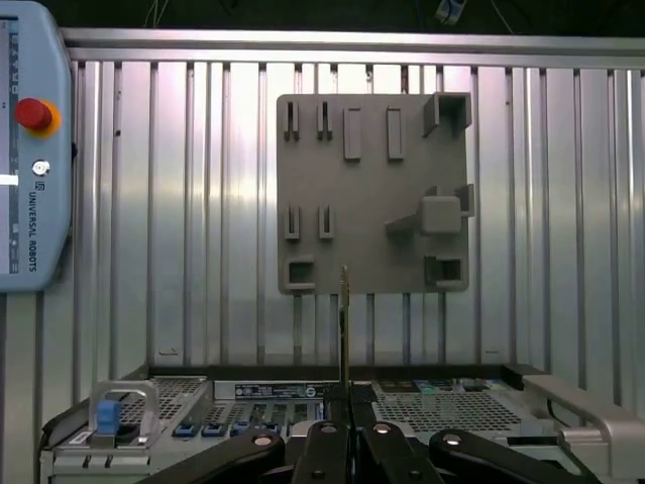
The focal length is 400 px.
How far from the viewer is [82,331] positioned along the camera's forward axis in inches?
16.70

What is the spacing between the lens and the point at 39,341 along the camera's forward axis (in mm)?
423

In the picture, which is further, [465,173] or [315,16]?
[315,16]

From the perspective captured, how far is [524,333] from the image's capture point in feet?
1.442

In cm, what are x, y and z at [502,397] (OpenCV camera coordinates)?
(16.4, 14.2, 36.1)

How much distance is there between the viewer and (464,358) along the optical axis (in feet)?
1.429

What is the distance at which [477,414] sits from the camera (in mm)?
321

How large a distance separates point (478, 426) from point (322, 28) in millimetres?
1305

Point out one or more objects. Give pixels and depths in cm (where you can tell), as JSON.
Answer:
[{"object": "red button", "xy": [33, 114], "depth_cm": 38.1}, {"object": "ram", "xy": [345, 312]}, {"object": "pendant", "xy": [31, 202], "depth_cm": 39.6}]

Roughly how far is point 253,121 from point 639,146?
440 millimetres

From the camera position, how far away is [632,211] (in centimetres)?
45.1

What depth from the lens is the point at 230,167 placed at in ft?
1.441

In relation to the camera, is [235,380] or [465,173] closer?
[235,380]

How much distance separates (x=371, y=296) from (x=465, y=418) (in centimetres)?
16.1

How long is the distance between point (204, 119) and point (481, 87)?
1.028 ft

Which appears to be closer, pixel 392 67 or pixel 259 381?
pixel 259 381

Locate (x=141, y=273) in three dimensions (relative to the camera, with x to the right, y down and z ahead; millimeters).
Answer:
(-196, 34, 430)

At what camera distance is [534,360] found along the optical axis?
43.8cm
